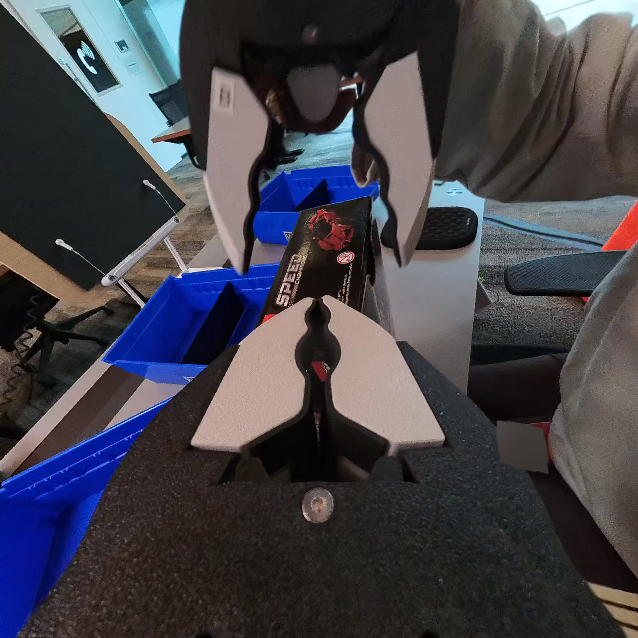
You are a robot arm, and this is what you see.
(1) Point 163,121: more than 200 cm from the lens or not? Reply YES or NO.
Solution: YES
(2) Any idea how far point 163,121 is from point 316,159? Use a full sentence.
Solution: The 3D distance between point 163,121 and point 316,159 comes to 338.5 cm.
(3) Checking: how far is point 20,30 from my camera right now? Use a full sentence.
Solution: Point 20,30 has a depth from the camera of 44.0 cm.
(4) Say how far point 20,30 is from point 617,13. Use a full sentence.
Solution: The segment joining point 20,30 and point 617,13 has a length of 79.0 cm.
